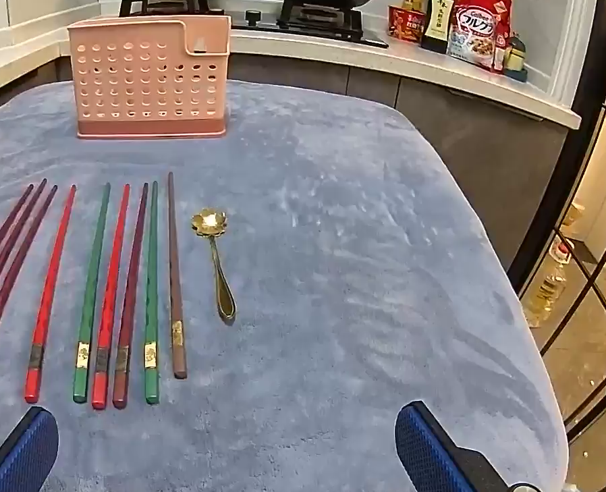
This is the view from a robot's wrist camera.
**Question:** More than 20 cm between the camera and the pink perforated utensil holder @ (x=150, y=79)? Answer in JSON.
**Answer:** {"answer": true}

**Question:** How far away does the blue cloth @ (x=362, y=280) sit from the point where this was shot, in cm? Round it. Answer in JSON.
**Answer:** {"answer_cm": 32}

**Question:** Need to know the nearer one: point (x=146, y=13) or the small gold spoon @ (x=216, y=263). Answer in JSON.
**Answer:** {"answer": "small gold spoon @ (x=216, y=263)"}

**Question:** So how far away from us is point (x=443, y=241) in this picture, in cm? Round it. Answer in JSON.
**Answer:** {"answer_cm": 38}

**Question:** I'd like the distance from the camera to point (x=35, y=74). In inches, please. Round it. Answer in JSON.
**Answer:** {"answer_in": 28}

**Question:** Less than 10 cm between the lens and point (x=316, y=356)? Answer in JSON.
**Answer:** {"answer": false}

